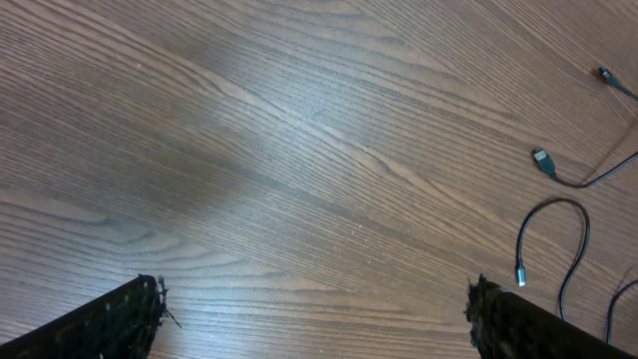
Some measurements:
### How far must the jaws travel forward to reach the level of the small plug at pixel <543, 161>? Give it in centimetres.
32.3

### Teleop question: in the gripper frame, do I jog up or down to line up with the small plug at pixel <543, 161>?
down

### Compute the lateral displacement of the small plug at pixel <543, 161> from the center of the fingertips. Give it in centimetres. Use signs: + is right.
29.6

